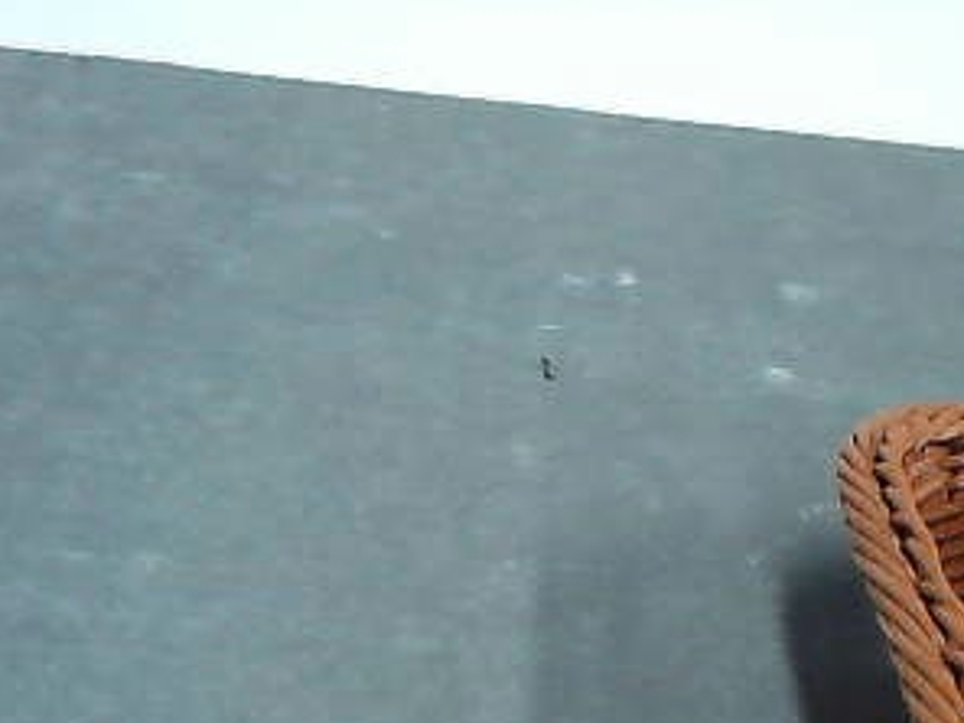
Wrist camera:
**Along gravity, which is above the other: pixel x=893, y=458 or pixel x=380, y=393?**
pixel x=893, y=458

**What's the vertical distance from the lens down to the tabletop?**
212 mm

